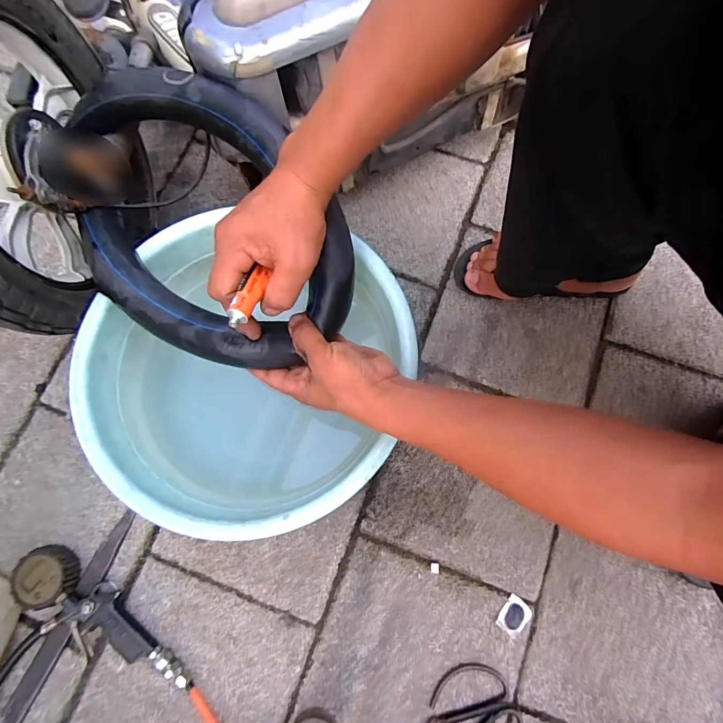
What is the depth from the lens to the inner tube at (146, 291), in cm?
43.4
